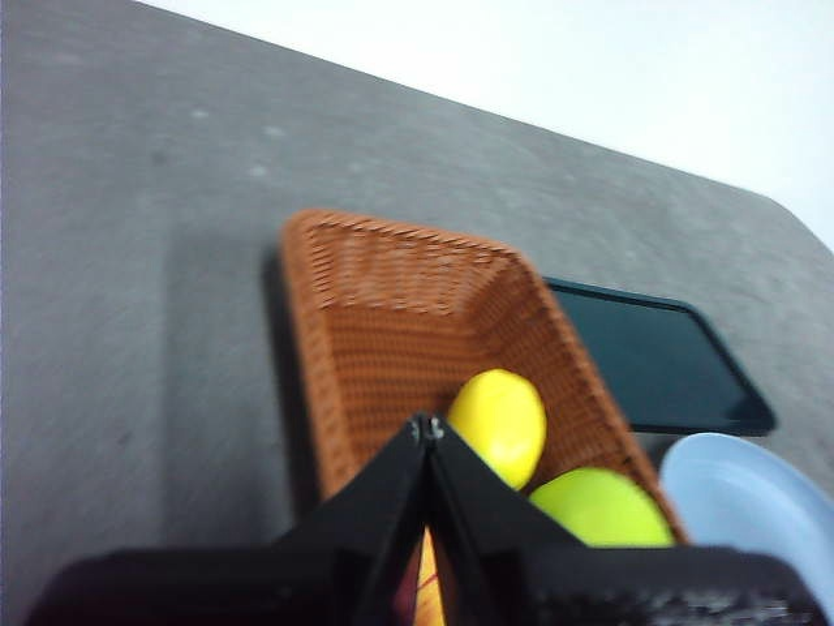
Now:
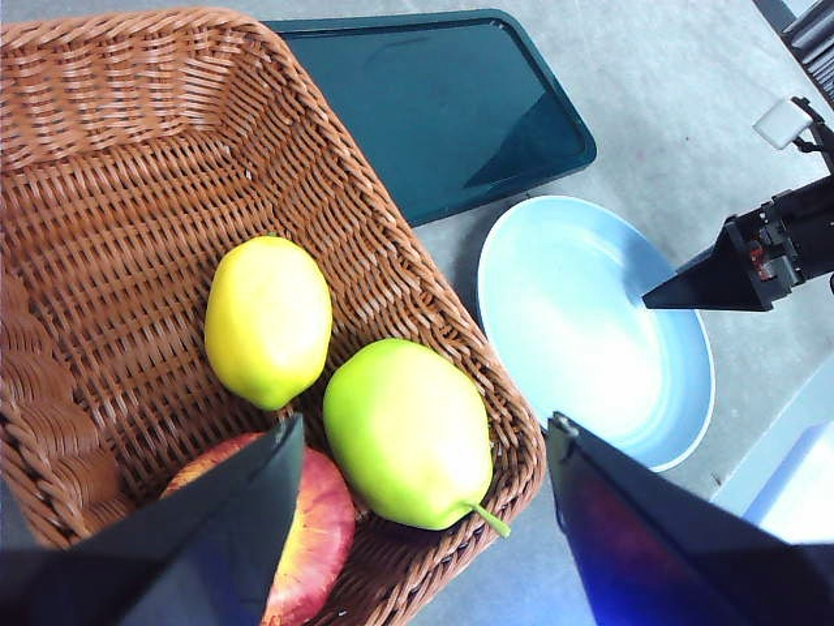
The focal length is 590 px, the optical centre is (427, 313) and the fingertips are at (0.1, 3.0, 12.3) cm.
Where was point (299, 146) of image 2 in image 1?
[532, 334]
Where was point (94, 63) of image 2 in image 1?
[417, 253]
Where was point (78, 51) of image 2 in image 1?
[412, 243]
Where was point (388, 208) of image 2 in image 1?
[597, 381]
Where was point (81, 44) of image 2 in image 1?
[415, 240]
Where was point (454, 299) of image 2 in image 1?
[645, 463]
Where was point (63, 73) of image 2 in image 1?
[398, 253]
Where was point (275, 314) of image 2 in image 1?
[505, 417]
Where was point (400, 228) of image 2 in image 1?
[605, 398]
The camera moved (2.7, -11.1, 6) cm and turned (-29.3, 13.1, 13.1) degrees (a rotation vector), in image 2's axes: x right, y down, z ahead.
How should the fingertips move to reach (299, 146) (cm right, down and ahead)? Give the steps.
Same point in image 1: (532, 334)
Lens distortion: small
Corrected for the turn = (532, 334) rotated by (29.3, -13.1, -13.1) degrees = (363, 0)
Shift in y = 0 - 146 = -146 px
Pixels from centre = 0 - 313 = -313 px
Depth = (focal length * move down - pixels from centre * move ahead) / shift = (590 * (-11.1) - (-313) * 6) / (-146) = (-6549 - (-1878)) / (-146) = -4671 / (-146) = 32.0 cm
Right of the camera = (x - centre x) * depth / focal length = (299 - 427) * 32.0 / 590 = -6.9 cm
Down from the camera = (y - centre y) * depth / focal length = (146 - 313) * 32.0 / 590 = -9.1 cm
Offset = (right, down, depth) - fingertips = (-6.9, -9.1, 32.0) - (0.1, 3.0, 12.3) = (-7.0, -12.1, 19.7) cm
Between the fingers? no
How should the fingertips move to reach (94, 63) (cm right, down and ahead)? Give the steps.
Same point in image 1: (417, 253)
Lens distortion: small
Corrected for the turn = (417, 253) rotated by (29.3, -13.1, -13.1) degrees = (201, -86)
Shift in y = -86 - 63 = -149 px
Pixels from centre = -86 - 313 = -399 px
Depth = (focal length * move down - pixels from centre * move ahead) / shift = (590 * (-11.1) - (-399) * 6) / (-149) = (-6549 - (-2394)) / (-149) = -4155 / (-149) = 27.9 cm
Right of the camera = (x - centre x) * depth / focal length = (94 - 427) * 27.9 / 590 = -15.7 cm
Down from the camera = (y - centre y) * depth / focal length = (63 - 313) * 27.9 / 590 = -11.8 cm
Offset = (right, down, depth) - fingertips = (-15.7, -11.8, 27.9) - (0.1, 3.0, 12.3) = (-15.8, -14.8, 15.6) cm
Between the fingers? no
